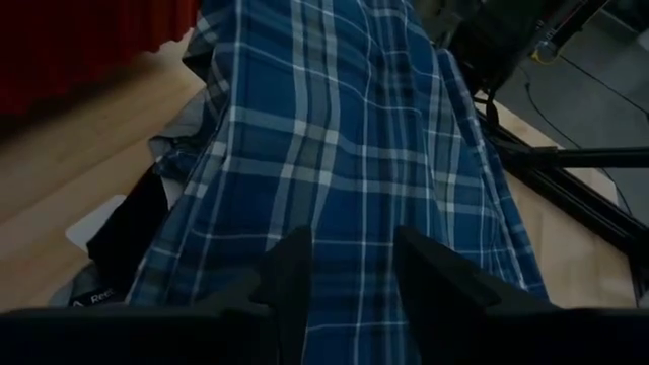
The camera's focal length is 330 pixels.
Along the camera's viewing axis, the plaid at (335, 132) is 15.7 centimeters out.
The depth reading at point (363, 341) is 14.6 centimeters.
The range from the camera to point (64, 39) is 24.0 centimeters.
